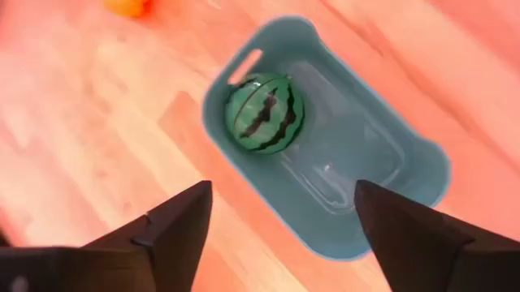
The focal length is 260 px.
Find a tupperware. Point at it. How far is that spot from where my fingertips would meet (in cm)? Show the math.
Where the fingertips would meet: pixel (286, 194), depth: about 11.0 cm
Tupperware: pixel (406, 175), depth: about 19.4 cm
Forward = object depth - fingertip depth = 19.4 - 11.0 = 8.4 cm
Right of the fingertips: about 9.7 cm
Down from the fingertips: about 0.1 cm
Total distance = sqrt(forward^2 + right^2 + down^2) = sqrt(8.4^2 + 9.7^2 + 0.1^2) = 12.8 cm
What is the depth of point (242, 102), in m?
0.173
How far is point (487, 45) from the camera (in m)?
0.177
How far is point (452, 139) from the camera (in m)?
0.188
